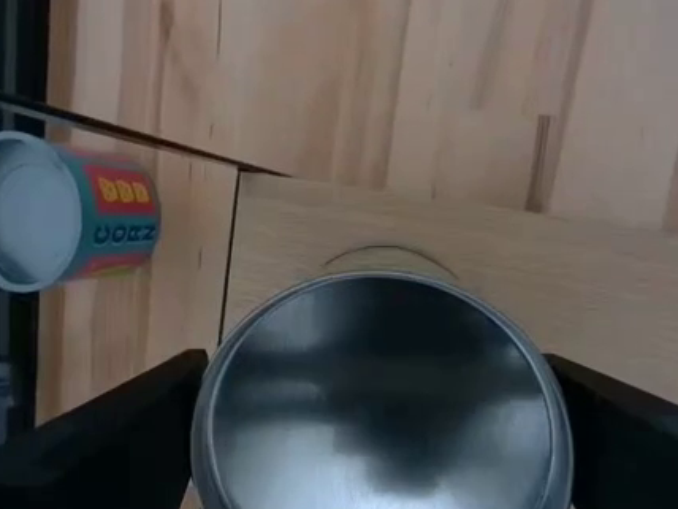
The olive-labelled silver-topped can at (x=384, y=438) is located 21 mm from the end effector's fingertips.
